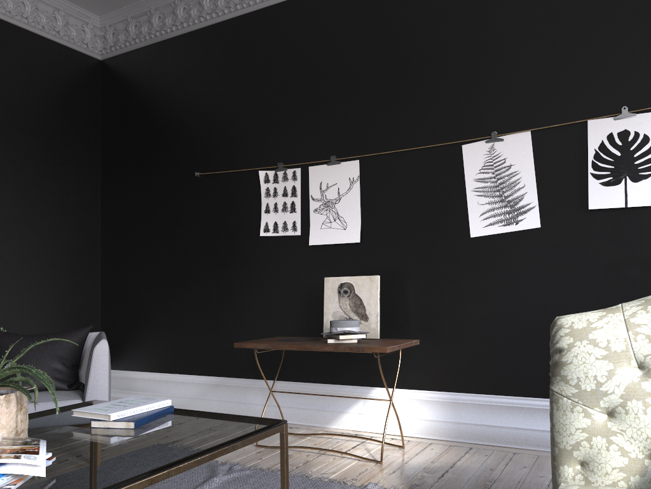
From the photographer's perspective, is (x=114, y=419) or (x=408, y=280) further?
(x=408, y=280)

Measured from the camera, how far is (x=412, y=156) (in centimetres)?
417

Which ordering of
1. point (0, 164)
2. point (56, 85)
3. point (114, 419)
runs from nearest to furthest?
1. point (114, 419)
2. point (0, 164)
3. point (56, 85)

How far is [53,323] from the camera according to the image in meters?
5.27

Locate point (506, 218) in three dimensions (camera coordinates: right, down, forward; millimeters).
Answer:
(1226, -255, 3820)

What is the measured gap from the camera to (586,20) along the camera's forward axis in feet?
11.9

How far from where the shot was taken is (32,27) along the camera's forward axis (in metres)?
5.21

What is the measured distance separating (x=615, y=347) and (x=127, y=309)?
4.72 m

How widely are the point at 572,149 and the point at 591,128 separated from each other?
16cm

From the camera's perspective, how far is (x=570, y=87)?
3.66 meters

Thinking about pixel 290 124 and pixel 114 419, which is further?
pixel 290 124

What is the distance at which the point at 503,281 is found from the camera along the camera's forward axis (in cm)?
381

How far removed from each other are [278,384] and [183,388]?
1038mm

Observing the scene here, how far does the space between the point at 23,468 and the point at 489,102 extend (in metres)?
3.53

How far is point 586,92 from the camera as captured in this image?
3.61 m

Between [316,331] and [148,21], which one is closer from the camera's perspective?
[316,331]

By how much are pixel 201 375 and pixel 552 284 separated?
3076mm

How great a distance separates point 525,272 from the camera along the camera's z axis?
3745 millimetres

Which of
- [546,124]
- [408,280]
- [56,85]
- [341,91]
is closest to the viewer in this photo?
[546,124]

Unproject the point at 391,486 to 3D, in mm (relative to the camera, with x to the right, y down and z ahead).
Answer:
(347, 1217, 2974)

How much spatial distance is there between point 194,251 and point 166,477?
3705 mm

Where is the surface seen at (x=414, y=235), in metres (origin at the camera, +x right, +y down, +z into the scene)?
(0.65, -0.15, 4.13)

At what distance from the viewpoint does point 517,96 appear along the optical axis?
382 cm
